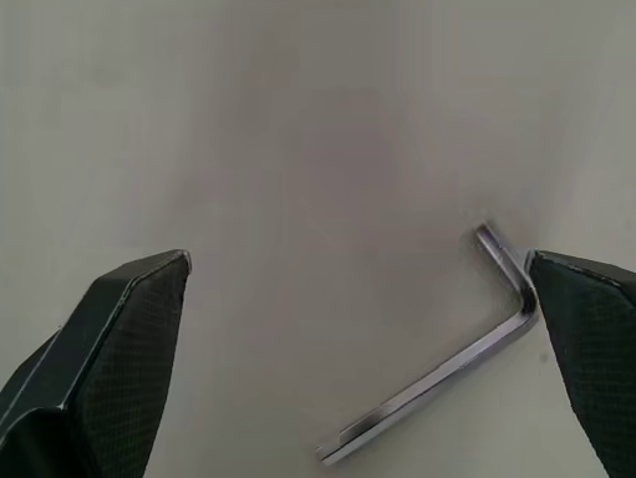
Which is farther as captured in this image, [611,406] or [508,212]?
[508,212]

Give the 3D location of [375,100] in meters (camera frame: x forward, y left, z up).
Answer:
(0.131, -0.015, 0.037)

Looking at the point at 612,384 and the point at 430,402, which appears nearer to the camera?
the point at 612,384

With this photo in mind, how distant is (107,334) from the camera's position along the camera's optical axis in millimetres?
64

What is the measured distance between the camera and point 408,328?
12.9 centimetres

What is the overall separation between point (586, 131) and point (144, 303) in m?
0.11

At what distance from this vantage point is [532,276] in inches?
4.04

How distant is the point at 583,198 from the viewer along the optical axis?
0.13 metres

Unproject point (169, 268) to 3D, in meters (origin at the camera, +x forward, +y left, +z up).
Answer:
(0.089, 0.027, -0.005)

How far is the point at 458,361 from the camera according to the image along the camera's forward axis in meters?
0.13

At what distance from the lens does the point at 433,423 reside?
12.6 centimetres

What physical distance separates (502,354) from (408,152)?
0.184 ft

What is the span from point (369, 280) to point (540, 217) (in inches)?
1.81

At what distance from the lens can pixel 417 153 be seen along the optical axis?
0.427 ft

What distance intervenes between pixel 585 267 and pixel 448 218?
44 mm

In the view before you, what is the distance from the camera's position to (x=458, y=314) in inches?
5.02

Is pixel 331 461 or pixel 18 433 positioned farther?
pixel 331 461
